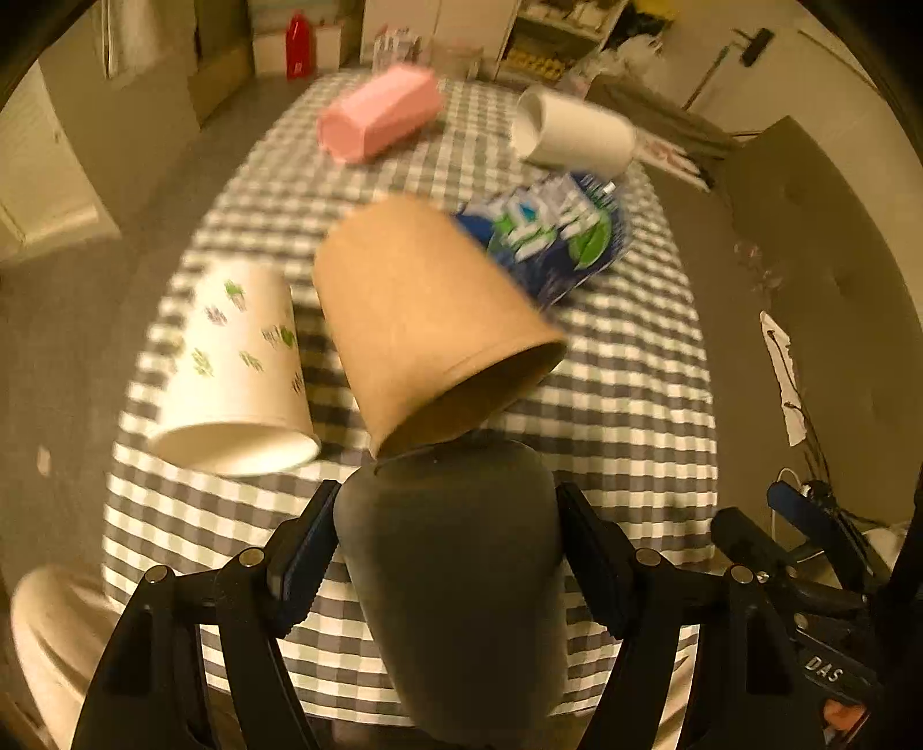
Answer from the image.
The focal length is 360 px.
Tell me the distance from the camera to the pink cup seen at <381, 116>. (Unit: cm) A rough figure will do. Approximately 19 cm.
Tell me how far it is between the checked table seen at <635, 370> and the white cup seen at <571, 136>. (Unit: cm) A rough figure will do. Approximately 19 cm.
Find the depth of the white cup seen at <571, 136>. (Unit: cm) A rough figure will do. Approximately 22 cm.
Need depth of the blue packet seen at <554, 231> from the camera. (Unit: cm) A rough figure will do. Approximately 15 cm.
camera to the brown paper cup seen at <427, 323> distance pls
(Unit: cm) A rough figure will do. Approximately 11 cm.
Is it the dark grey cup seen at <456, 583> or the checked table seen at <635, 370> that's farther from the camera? The checked table.
